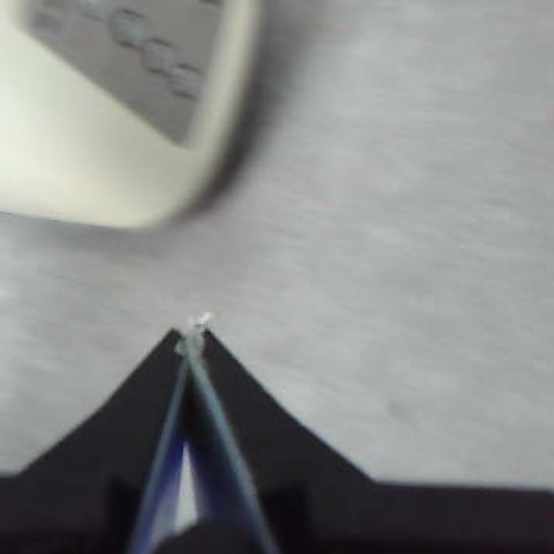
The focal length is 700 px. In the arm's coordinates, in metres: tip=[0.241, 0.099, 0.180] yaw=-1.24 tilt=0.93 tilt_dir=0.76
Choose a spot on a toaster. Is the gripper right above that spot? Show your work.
Toaster: at (24, 56)
Where the gripper would land: (411, 449)
Error right in the picture ≈ -0.078 m
Error up in the picture ≈ 0.110 m
Picture right, in the arm's axes = (cos(yaw), sin(yaw)) = (cos(-1.24), sin(-1.24)) = (0.325, -0.946)
Picture up, in the arm's axes = (-sin(yaw), cos(yaw)) = (0.946, 0.325)
Move = error right × picture right + error up × picture up = -0.078 × (0.325, -0.946) + 0.110 × (0.946, 0.325) = (0.079, 0.110) m
Target = tip + move = (0.241, 0.099) + (0.079, 0.110) = (0.320, 0.209) m
Distance to move = √(0.079² + 0.110²) = 0.135 m
Lined up (within 0.02 m)? 0.135 ≥ 0.02, so no
